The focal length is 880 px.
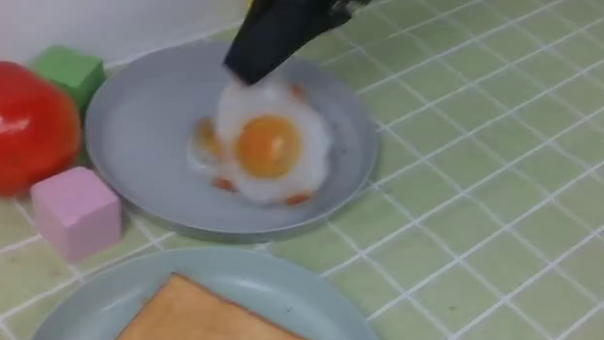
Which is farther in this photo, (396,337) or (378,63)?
(378,63)

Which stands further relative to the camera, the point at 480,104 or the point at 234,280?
the point at 480,104

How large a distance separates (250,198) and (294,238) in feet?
0.131

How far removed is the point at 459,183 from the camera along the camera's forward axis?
0.605 m

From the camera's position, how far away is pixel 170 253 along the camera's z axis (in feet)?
1.663

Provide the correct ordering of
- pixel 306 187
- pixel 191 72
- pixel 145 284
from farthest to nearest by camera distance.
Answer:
pixel 191 72
pixel 306 187
pixel 145 284

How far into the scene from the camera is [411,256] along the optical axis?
1.808 ft

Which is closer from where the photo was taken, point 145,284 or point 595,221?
point 145,284

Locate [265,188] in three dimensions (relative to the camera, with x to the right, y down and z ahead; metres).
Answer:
(-0.023, 0.012, 0.559)

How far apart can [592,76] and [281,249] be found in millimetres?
328

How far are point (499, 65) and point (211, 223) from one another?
0.970ft

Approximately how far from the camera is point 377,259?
1.794 feet

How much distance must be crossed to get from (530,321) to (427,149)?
0.156 metres

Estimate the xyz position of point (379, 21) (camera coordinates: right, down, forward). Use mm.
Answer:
(65, -124, 736)

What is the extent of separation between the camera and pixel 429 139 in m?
0.634

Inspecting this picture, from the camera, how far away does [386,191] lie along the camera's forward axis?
23.26 inches

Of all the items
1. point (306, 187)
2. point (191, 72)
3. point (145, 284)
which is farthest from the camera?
point (191, 72)

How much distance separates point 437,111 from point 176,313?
27.5 centimetres

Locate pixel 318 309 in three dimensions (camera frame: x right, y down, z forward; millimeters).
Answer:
(9, 79, 504)

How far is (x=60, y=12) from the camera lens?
0.600 metres

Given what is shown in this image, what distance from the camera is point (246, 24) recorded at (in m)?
0.521

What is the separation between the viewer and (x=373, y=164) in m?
0.584

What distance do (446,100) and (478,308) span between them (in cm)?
19.9
